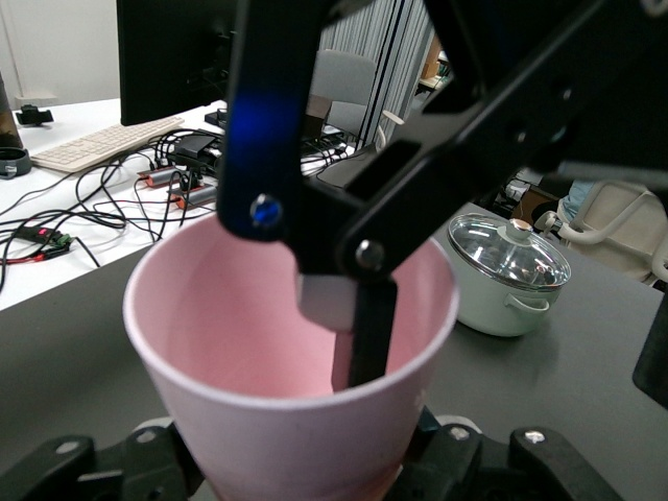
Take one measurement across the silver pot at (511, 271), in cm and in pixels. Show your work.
Actual span ≈ 21.5 cm
Edge pixels: (496, 335), (512, 219)
Span in the image = √((512 − 496)² + (335 − 219)²) = 117 px
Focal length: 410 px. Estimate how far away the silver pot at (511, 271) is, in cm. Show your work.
Depth = focal length × actual span ÷ span in the image = 410 × 21.5 ÷ 117 = 75.3 cm
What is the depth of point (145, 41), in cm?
76.7
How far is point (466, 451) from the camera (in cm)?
10.3
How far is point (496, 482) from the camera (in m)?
0.102
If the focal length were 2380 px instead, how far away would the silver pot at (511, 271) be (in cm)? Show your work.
Depth = focal length × actual span ÷ span in the image = 2380 × 21.5 ÷ 117 = 437.4 cm
